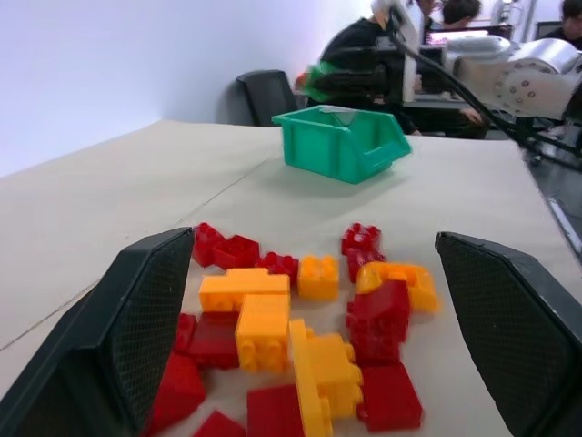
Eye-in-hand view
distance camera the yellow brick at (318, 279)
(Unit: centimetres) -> 27.8
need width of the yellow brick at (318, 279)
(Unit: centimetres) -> 3.1
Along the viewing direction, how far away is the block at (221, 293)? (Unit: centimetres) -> 24.7
